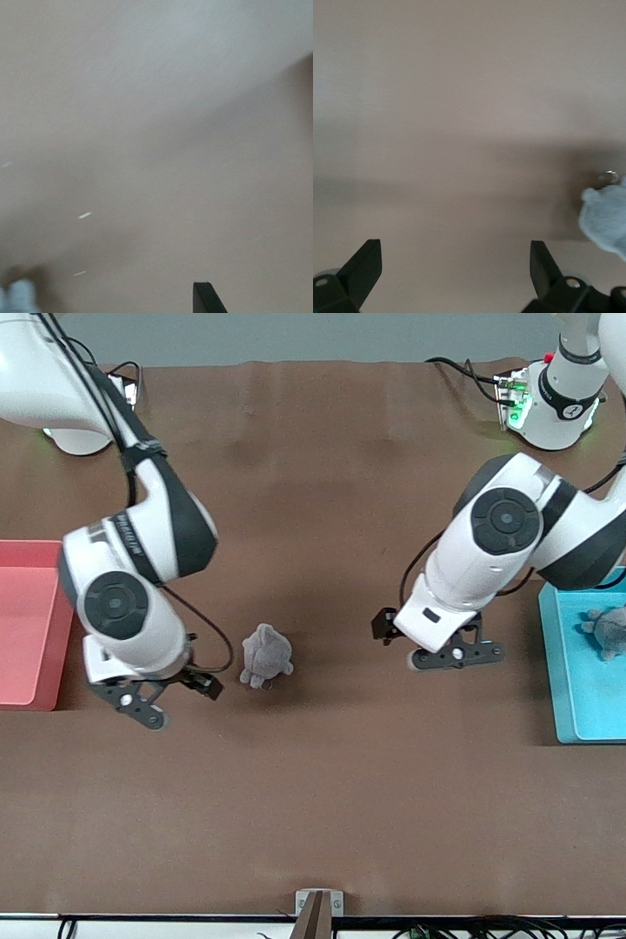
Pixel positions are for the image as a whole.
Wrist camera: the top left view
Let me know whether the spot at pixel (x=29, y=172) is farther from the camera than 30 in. no
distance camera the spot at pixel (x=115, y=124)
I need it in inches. Approximately 12.1 in.
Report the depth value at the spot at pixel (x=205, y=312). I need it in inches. It's about 5.1 in away.
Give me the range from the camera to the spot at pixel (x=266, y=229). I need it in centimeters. Approximately 34.9 cm.
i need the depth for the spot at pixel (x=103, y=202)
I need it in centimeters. I'd estimate 31.6 cm.
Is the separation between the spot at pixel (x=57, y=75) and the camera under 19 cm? no
